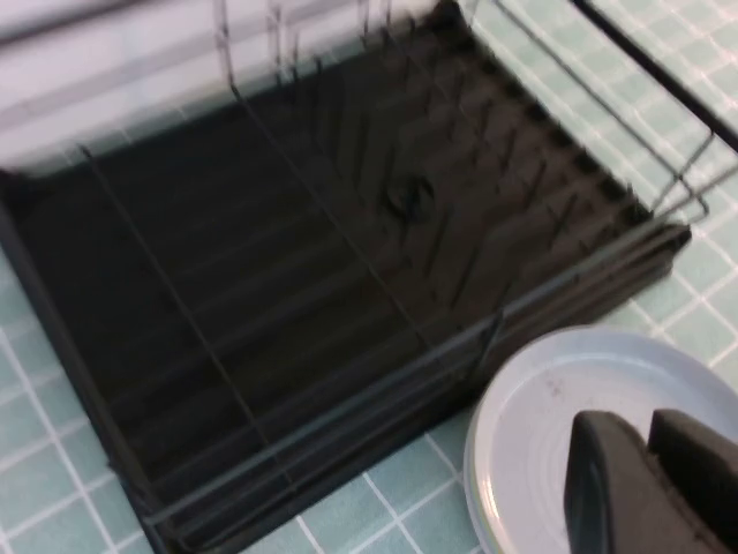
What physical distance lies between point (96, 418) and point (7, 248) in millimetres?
140

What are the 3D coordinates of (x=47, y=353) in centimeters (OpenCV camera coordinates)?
(-21.4, 4.6, 46.7)

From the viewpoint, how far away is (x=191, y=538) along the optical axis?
1.257ft

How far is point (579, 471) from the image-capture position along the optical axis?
104mm

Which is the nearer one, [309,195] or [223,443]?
[223,443]

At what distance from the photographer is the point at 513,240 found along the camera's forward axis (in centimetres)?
54.3

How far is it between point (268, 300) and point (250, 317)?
1.8 cm

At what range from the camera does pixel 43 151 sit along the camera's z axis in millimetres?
536

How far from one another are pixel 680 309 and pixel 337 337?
0.865ft

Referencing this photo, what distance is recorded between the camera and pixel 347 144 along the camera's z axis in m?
0.57

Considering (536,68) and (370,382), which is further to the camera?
(536,68)

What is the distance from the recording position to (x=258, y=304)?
1.613 ft

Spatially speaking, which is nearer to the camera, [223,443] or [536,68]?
[223,443]

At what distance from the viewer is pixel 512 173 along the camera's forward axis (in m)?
0.58

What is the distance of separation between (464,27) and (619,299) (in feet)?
1.00

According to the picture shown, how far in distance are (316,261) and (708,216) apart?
13.01 inches

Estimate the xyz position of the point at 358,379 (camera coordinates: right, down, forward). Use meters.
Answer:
(-0.009, 0.064, 0.469)

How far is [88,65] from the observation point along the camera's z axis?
1.691ft

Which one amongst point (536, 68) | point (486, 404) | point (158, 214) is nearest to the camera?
point (486, 404)

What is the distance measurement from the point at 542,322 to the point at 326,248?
0.540ft

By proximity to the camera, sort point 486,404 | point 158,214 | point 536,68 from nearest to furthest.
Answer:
point 486,404 < point 158,214 < point 536,68

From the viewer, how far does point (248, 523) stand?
0.41 metres

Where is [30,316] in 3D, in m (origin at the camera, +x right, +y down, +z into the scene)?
(-0.231, 0.023, 0.479)
